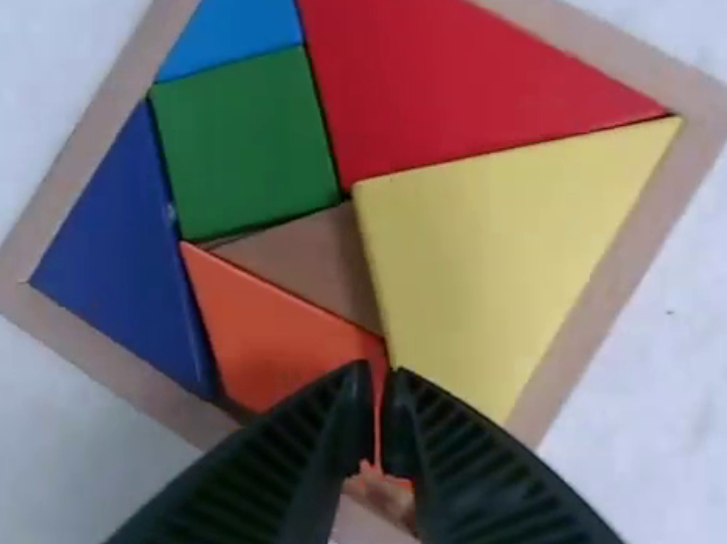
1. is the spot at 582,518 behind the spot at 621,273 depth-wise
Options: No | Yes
No
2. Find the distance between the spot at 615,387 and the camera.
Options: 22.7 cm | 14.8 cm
14.8 cm
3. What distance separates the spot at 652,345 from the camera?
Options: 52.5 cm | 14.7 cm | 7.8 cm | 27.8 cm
14.7 cm
